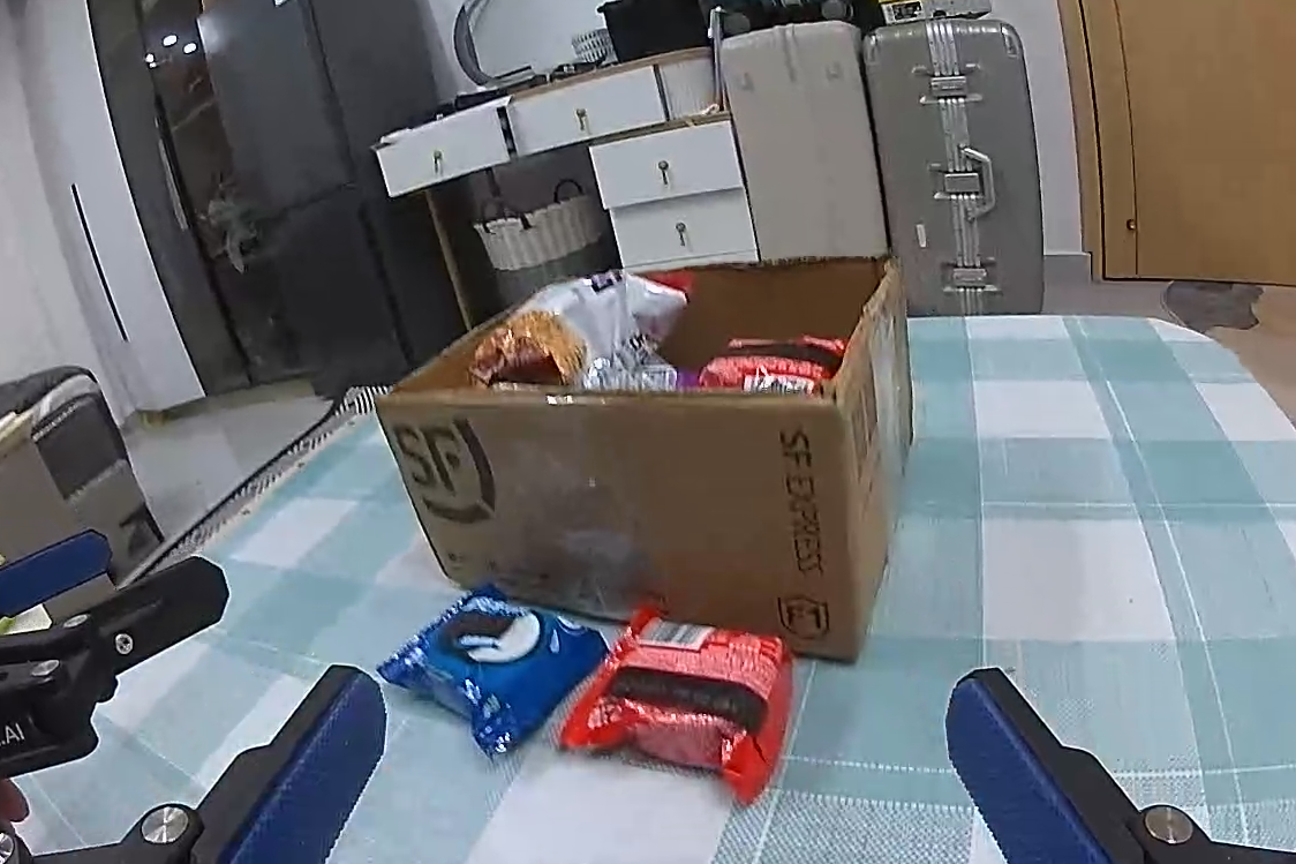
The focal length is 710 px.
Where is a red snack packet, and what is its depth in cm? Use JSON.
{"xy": [693, 696], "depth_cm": 20.9}
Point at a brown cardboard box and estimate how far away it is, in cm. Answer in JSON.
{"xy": [732, 509], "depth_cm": 22.6}
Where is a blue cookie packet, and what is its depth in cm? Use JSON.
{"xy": [489, 660], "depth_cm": 24.3}
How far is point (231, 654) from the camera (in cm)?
32.3
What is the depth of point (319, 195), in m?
1.824
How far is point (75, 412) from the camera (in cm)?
135.1
